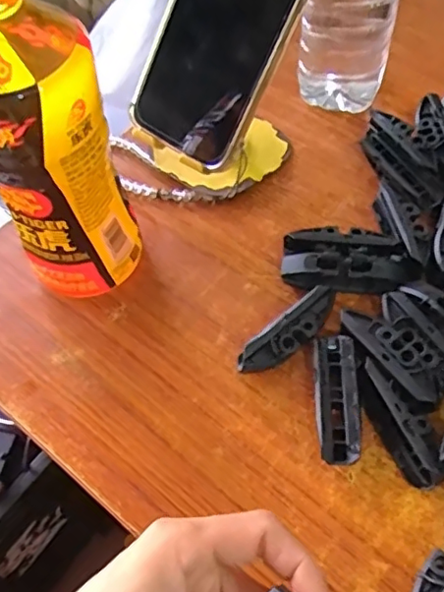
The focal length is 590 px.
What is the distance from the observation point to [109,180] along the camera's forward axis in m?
0.328

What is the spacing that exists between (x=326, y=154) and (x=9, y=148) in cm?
23.8

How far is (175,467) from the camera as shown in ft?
1.016

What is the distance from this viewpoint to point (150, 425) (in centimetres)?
32.3

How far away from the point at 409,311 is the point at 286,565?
0.165 meters

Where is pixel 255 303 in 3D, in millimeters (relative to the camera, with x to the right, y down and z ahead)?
(21, 5, 365)

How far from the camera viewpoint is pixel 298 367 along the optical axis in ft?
1.107

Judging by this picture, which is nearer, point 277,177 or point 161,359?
point 161,359

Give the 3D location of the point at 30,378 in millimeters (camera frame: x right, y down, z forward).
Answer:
(-112, 48, 344)

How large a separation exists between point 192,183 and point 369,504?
0.237 metres

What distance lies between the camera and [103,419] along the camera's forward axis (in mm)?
326

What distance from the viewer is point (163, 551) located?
20.7 cm

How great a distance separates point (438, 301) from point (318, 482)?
0.123 metres

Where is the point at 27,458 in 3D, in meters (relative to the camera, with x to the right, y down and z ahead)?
(-0.200, 0.168, 0.602)

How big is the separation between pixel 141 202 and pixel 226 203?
0.059m

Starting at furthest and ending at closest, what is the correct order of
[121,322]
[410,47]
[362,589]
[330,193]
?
[410,47]
[330,193]
[121,322]
[362,589]

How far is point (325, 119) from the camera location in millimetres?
454

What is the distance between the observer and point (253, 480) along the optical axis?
0.994 feet

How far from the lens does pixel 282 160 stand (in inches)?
16.68

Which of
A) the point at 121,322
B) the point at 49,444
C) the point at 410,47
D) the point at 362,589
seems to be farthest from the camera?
the point at 410,47

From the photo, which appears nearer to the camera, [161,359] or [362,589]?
[362,589]

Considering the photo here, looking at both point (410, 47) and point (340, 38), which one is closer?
point (340, 38)

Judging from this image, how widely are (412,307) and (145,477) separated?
0.173 metres
